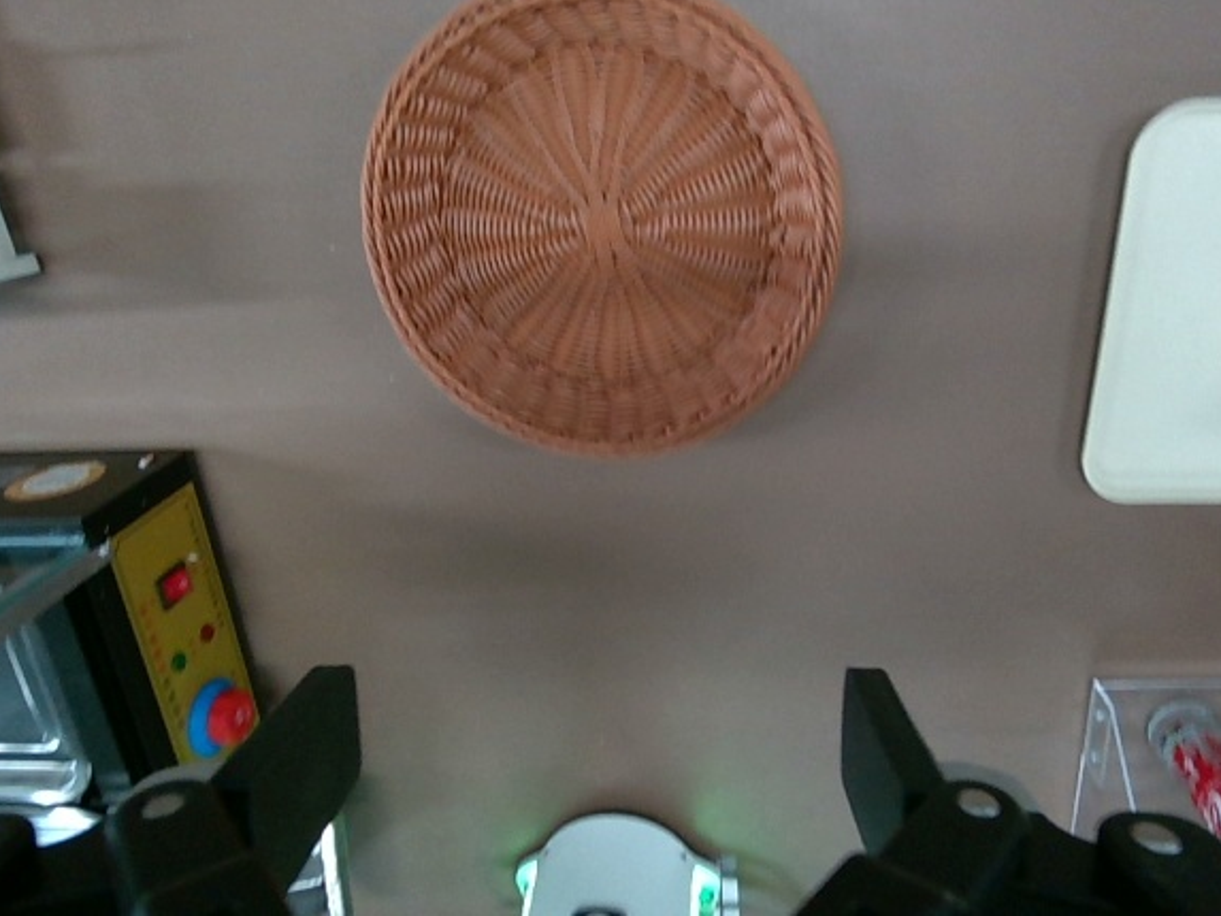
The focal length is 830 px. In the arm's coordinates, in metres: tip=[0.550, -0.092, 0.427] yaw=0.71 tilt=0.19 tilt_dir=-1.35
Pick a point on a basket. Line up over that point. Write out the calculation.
Basket: at (604, 201)
Spot straight below the gripper: (702, 289)
Gap right in the picture ≈ -0.064 m
Gap up in the picture ≈ 0.058 m
Picture right, in the arm's axes = (cos(yaw), sin(yaw)) = (cos(0.71), sin(0.71)) = (0.758, 0.652)
Picture up, in the arm's axes = (-sin(yaw), cos(yaw)) = (-0.652, 0.758)
Move = gap right × picture right + gap up × picture up = -0.064 × (0.758, 0.652) + 0.058 × (-0.652, 0.758) = (-0.086, 0.002) m
New position = tip + move = (0.550, -0.092) + (-0.086, 0.002) = (0.464, -0.090) m
Distance to move = √((-0.086)² + 0.002²) = 0.086 m
Lined up before moving (within 0.02 m)? 0.086 ≥ 0.02, so no
